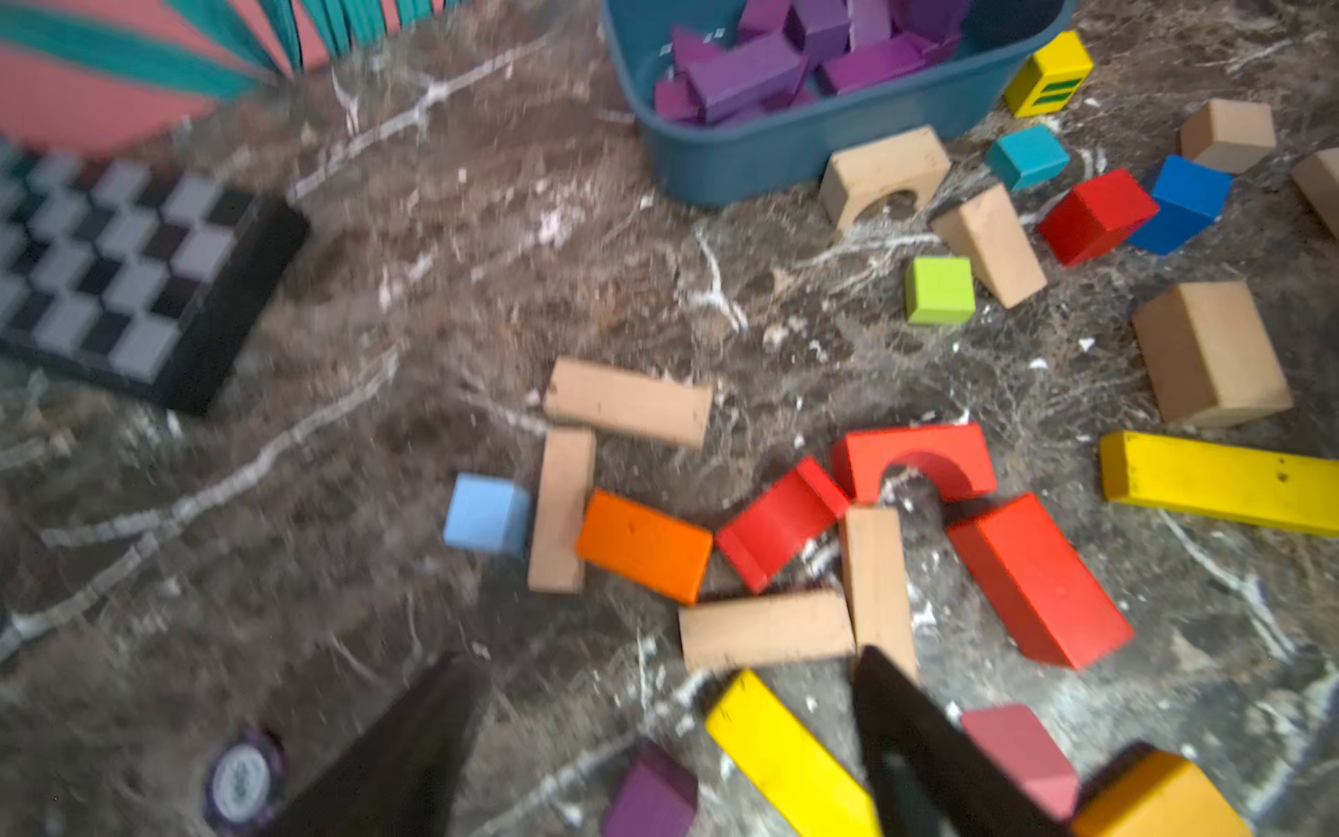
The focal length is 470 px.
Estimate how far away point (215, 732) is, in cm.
23.3
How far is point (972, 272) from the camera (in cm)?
26.8
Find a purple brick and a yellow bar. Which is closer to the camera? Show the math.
Purple brick: at (760, 68), depth ≈ 27.4 cm
Yellow bar: at (797, 774), depth ≈ 19.1 cm
Depths: 19.1 < 27.4
Closer to the camera: yellow bar
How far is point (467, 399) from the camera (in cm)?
27.7
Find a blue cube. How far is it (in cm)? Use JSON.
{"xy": [1188, 187], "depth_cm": 24.0}
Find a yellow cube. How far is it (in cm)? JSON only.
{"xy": [1057, 68], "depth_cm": 27.5}
